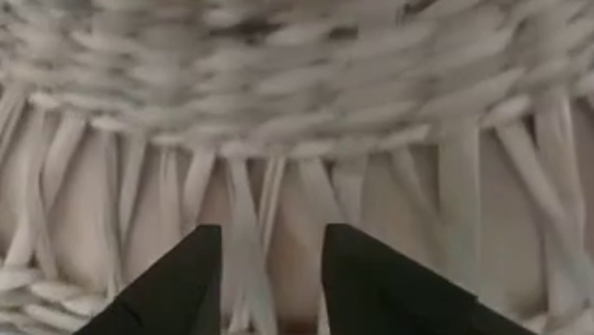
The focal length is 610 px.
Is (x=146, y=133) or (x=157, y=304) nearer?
(x=157, y=304)

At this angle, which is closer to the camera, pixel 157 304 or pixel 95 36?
pixel 157 304

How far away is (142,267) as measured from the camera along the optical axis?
11.4 centimetres

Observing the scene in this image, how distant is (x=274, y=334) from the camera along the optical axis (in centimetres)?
11.8

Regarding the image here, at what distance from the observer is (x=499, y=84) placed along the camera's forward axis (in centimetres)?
10.6

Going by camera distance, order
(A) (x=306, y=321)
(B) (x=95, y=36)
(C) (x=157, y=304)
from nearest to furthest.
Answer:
1. (C) (x=157, y=304)
2. (B) (x=95, y=36)
3. (A) (x=306, y=321)

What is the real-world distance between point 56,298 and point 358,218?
2.37 inches

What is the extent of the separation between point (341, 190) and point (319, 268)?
1.6 cm

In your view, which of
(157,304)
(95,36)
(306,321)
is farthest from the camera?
(306,321)

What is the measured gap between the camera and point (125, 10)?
97 millimetres

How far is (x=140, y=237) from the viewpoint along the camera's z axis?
0.368 feet

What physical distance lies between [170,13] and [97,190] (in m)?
0.037

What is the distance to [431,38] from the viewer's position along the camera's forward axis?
103 mm

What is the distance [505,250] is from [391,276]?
1.55 inches

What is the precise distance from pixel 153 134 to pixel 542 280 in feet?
0.245

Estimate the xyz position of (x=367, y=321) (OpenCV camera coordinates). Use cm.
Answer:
(0.9, 2.1, 8.5)

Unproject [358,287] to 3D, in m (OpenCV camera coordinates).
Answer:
(0.008, 0.017, 0.087)

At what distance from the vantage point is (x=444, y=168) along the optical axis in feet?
0.366

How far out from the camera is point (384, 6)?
0.327 feet

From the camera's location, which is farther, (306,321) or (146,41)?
(306,321)

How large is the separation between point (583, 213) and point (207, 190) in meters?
0.066

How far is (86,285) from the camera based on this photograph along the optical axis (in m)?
0.115

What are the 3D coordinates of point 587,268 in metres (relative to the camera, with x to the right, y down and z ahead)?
(0.050, 0.018, 0.113)
